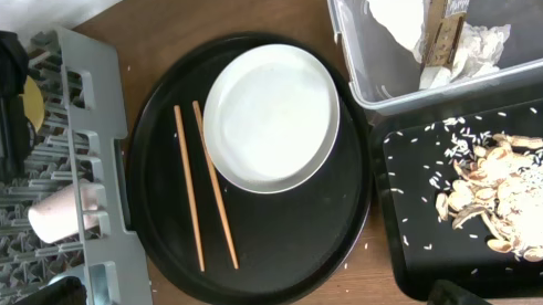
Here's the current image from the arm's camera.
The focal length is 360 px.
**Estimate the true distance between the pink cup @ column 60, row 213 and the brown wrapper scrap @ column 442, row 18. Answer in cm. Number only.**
52.3

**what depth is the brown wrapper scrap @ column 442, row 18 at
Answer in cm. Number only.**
36.6

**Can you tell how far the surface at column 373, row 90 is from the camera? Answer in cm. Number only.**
41.2

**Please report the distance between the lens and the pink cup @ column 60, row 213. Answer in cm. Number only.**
47.9

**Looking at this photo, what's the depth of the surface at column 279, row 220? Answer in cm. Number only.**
45.2

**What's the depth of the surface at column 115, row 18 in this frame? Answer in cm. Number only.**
60.9

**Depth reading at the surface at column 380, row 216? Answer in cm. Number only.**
40.8

